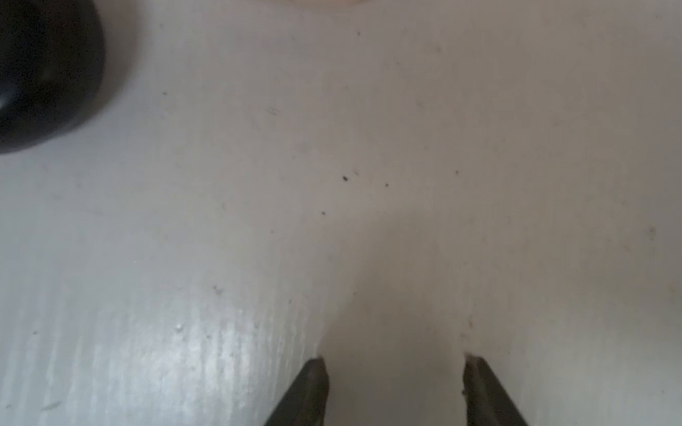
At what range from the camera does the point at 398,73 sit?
3.74 inches

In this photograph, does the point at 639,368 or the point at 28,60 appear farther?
the point at 639,368

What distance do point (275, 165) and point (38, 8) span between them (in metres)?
0.06

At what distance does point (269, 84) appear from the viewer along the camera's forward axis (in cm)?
9.5

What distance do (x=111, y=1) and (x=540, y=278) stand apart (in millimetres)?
138

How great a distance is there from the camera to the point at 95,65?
87 mm

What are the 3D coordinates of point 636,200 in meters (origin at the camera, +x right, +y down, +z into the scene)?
(0.094, -0.004, 0.097)

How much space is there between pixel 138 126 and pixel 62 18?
25 mm

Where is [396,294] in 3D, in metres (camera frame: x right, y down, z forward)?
(0.017, 0.022, 0.102)

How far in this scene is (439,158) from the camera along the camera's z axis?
9.8 cm

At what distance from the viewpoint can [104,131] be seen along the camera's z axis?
9.7 cm

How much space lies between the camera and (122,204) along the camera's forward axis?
3.90 inches

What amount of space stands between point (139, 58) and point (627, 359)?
164mm

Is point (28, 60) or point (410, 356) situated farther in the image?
point (410, 356)

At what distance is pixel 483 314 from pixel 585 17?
91 millimetres

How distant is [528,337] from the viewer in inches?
4.04

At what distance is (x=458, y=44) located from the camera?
94 millimetres

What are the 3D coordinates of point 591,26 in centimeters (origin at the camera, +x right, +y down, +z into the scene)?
(7.8, -5.4, 9.2)

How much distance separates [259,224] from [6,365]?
68 mm

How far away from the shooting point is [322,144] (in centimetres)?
9.7
